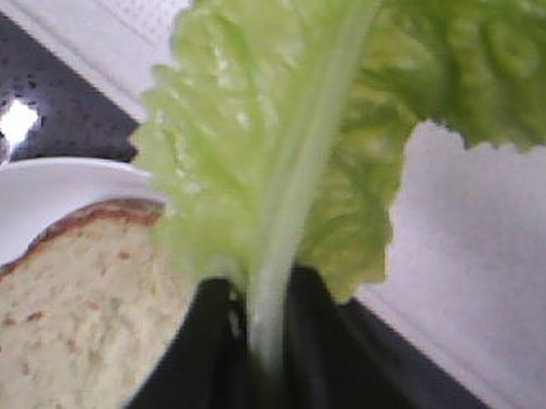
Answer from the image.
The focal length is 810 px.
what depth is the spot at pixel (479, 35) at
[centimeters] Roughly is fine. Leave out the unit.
13
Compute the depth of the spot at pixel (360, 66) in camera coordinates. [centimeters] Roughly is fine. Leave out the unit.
12
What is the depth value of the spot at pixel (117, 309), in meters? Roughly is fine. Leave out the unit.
0.23
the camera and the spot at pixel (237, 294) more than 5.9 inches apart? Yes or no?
no
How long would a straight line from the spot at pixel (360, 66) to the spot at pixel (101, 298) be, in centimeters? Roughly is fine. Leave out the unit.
13
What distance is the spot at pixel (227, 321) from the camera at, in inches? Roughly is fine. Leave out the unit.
4
